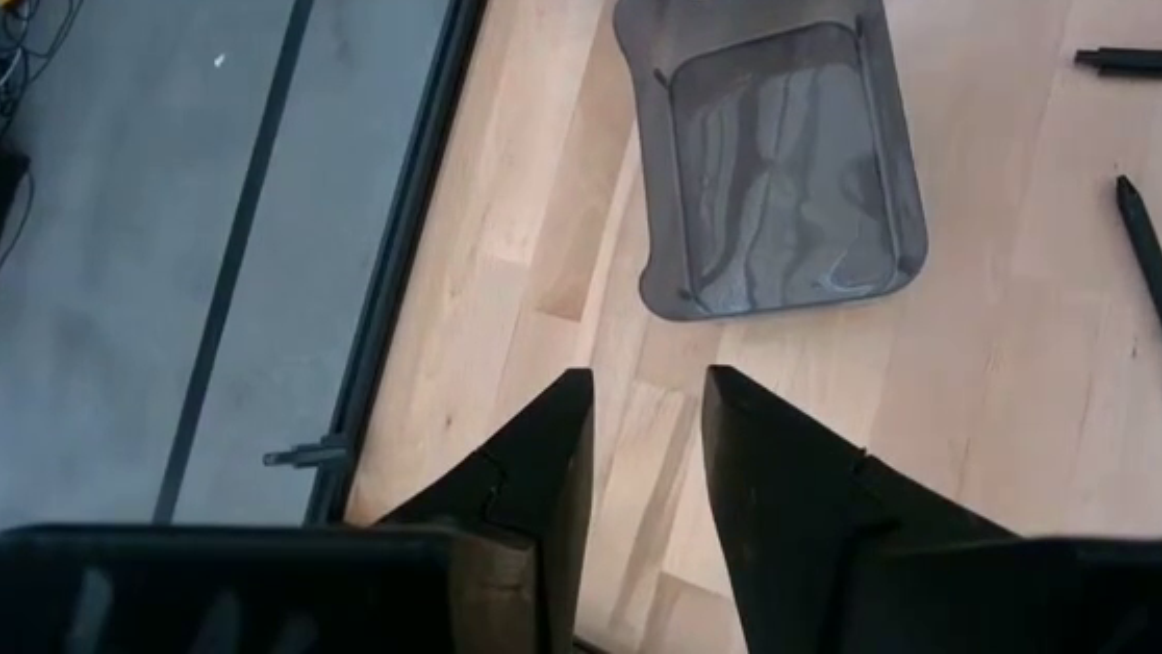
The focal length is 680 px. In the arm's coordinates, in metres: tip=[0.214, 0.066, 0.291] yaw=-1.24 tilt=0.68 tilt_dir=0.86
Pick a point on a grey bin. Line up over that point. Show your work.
Grey bin: pixel (781, 186)
Where the gripper would land: (810, 427)
Gap right in the image ≈ -0.006 m
Gap up in the image ≈ 0.145 m
Image right, in the arm's axes = (cos(yaw), sin(yaw)) = (cos(-1.24), sin(-1.24)) = (0.325, -0.946)
Image up, in the arm's axes = (-sin(yaw), cos(yaw)) = (0.946, 0.325)
Move = gap right × image right + gap up × image up = -0.006 × (0.325, -0.946) + 0.145 × (0.946, 0.325) = (0.135, 0.053) m
New position = tip + move = (0.214, 0.066) + (0.135, 0.053) = (0.349, 0.119) m
Length of the move = √(0.135² + 0.053²) = 0.145 m
Lined up to begin with (within 0.02 m)? 0.145 ≥ 0.02, so no
